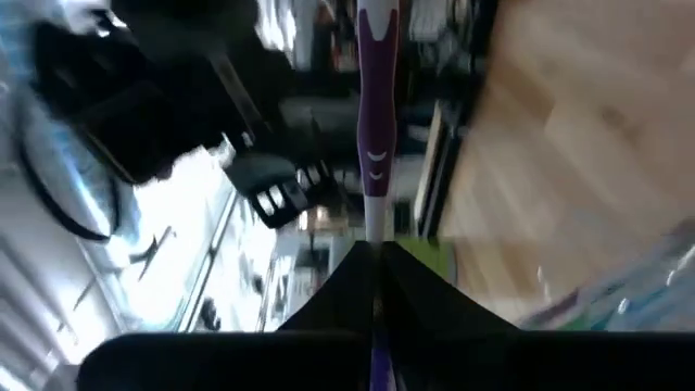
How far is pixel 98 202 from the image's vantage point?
2.303 m

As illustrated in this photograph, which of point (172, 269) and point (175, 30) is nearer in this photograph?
point (175, 30)

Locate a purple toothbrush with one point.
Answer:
(374, 120)

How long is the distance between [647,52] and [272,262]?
13.436 ft

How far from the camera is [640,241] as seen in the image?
0.243 meters

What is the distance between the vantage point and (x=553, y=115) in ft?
1.132

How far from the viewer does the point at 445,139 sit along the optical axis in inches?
23.52

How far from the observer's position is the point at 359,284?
0.075 m

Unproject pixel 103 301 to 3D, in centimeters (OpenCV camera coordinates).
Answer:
(-191.7, 80.3, 270.9)

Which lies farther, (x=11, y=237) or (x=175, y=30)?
(x=11, y=237)

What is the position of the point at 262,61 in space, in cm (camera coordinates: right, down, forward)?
(-5.0, -7.8, 19.8)

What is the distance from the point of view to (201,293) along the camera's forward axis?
3.194 metres

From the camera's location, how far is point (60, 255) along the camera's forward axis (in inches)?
91.17

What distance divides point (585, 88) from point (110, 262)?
3.003 meters

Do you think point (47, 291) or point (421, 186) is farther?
point (47, 291)

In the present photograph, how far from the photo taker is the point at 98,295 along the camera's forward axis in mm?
2657

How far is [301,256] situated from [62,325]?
218.6 cm

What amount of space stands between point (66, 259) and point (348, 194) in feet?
9.551
